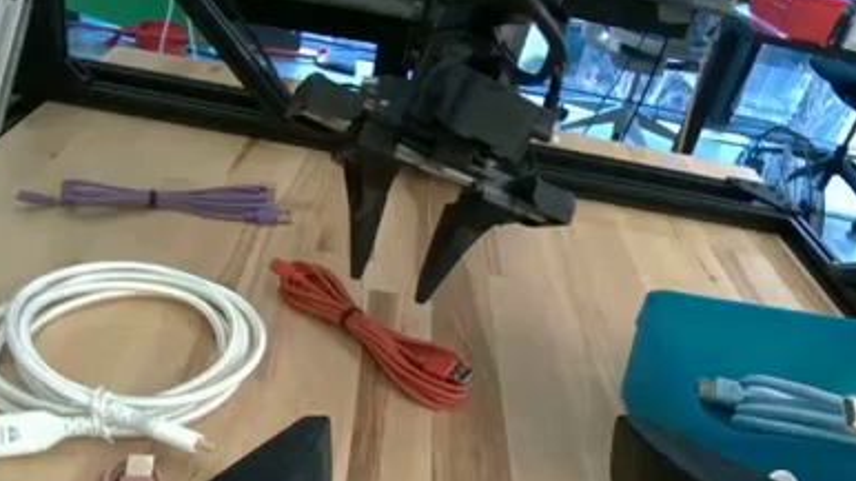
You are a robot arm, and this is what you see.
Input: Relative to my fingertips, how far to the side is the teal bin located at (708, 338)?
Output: 7 in right, more or less.
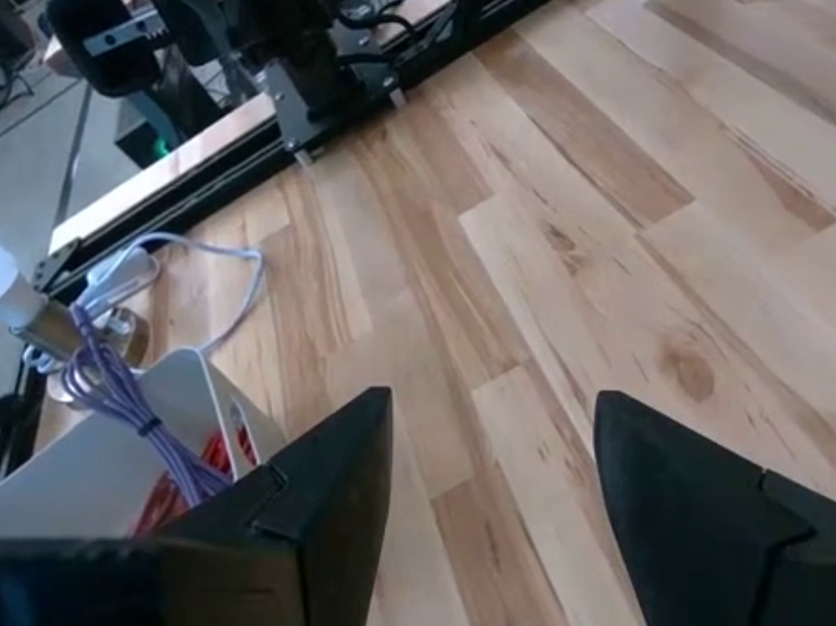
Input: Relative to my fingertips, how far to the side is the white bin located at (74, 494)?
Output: 10 in left, more or less.
